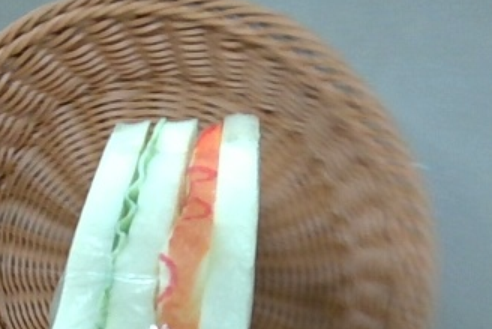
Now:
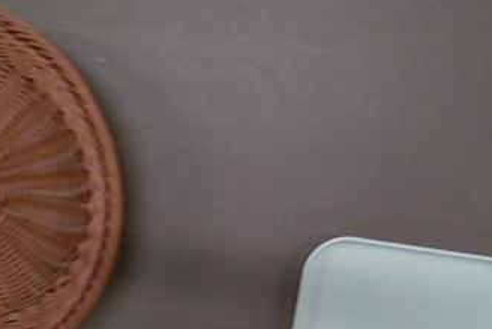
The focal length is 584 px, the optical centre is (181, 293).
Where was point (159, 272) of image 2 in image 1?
out of view
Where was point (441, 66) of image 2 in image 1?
out of view
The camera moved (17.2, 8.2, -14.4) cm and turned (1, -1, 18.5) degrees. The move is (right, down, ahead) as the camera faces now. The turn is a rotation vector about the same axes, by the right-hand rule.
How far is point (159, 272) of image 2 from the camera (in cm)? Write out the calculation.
In image 1: out of view, so can't triangulate
Depth by eye ≈ 49.8 cm
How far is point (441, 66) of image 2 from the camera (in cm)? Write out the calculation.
In image 1: out of view, so can't triangulate
Depth by eye ≈ 43.2 cm
